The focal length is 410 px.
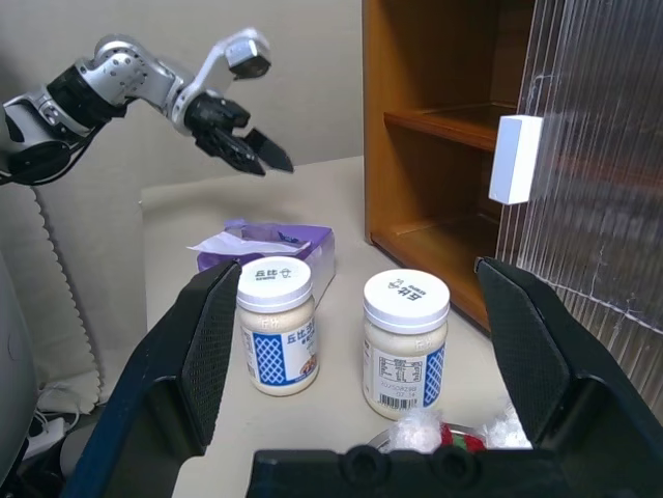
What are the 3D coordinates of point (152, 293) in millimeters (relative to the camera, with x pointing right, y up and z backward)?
(-180, -49, -422)

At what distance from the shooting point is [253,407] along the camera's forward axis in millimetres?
285

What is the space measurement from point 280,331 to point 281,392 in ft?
0.17

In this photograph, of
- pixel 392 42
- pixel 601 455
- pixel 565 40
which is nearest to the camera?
pixel 601 455

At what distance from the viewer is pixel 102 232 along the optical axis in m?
0.98

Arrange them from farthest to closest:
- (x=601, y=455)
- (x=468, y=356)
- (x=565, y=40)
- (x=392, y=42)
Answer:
1. (x=392, y=42)
2. (x=468, y=356)
3. (x=565, y=40)
4. (x=601, y=455)

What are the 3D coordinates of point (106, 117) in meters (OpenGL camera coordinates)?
(-0.237, 0.138, -0.436)

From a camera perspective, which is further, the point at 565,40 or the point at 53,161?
the point at 53,161

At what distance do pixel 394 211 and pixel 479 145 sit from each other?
0.18 metres

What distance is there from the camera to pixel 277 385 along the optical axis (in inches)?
11.22

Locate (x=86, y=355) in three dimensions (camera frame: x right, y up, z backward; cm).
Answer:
(-64.0, -29.5, -107.8)

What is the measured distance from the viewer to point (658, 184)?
197 millimetres

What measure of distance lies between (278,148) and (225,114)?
2.58 inches

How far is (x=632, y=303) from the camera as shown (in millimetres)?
218

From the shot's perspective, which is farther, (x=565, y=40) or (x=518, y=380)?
(x=565, y=40)

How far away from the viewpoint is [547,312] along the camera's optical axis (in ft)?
0.26

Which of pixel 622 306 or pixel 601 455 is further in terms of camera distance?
pixel 622 306

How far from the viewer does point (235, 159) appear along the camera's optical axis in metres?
0.42

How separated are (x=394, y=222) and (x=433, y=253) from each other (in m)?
0.07

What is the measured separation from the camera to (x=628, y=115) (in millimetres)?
202

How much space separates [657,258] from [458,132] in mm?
161

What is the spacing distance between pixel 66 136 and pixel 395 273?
1.249 feet

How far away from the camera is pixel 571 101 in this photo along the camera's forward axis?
0.741ft
